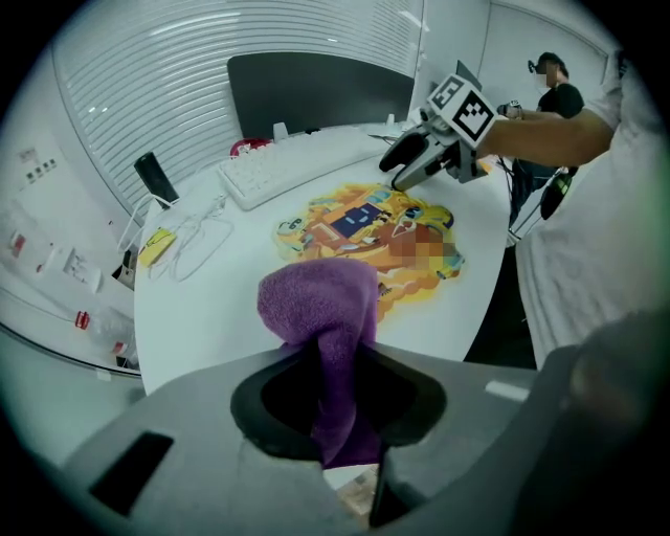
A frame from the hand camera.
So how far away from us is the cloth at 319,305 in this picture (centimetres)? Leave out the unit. 9.3
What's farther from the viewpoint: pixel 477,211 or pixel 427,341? pixel 477,211
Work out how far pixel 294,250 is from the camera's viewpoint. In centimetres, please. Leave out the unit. 16.7
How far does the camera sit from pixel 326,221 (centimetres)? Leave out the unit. 19.2
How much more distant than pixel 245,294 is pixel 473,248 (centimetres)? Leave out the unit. 3.6
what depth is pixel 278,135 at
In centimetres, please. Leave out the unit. 35.9
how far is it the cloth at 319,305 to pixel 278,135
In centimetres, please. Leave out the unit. 49.7
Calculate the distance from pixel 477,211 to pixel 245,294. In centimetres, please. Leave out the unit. 38.1
